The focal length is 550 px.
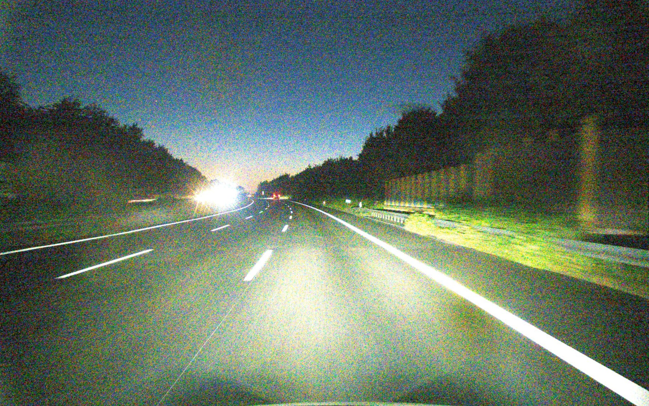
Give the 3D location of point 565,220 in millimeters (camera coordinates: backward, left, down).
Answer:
(-14699, -6336, 527)

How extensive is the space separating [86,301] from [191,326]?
2.73 meters

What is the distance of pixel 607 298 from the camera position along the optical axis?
28.9 ft

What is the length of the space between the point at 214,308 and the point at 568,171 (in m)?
11.7

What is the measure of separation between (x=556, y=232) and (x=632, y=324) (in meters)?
7.07

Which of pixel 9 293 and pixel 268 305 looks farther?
pixel 9 293

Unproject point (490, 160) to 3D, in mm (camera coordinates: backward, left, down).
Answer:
(-22129, -6503, -1500)

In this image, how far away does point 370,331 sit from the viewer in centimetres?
644

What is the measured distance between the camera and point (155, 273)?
1174cm

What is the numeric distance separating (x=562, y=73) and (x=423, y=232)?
10060mm

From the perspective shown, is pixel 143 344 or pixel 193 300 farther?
pixel 193 300

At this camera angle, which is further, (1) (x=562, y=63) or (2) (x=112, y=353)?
(1) (x=562, y=63)

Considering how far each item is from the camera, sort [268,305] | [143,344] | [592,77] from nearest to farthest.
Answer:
[143,344], [268,305], [592,77]

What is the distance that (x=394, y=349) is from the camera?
18.7 feet

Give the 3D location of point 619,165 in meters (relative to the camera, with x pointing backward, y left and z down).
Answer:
(-14.47, -7.68, -0.86)

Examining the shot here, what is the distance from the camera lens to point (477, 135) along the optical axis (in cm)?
2642

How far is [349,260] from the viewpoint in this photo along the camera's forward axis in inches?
568

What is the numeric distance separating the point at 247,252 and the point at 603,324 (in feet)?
36.7

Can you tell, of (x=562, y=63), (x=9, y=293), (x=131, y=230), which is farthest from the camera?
(x=131, y=230)

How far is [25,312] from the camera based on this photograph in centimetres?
756

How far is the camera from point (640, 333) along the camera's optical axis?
654 centimetres

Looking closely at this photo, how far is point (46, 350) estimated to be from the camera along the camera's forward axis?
5.68 metres

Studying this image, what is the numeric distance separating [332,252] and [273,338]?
10483 millimetres
